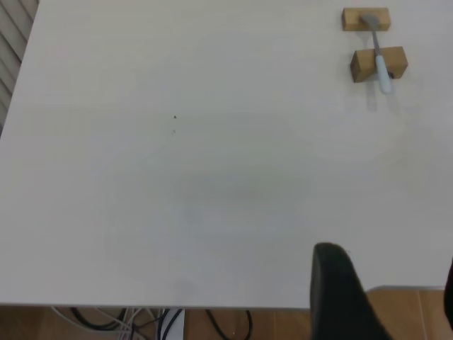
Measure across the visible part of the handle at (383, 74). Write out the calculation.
Real size ≈ 5.2 cm
Endpoints: (379, 54), (387, 93)
Apparent size = √((387 - 379)² + (93 - 54)²) = 40 px
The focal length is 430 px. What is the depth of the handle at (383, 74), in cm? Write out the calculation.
Depth = focal length × real size / apparent size = 430 × 5.2 / 40 = 55.9 cm
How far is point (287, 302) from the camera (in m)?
0.457
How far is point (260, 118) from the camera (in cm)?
55.3
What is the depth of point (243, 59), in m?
0.594
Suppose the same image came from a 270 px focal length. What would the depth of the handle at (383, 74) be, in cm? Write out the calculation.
Depth = focal length × real size / apparent size = 270 × 5.2 / 40 = 35.1 cm
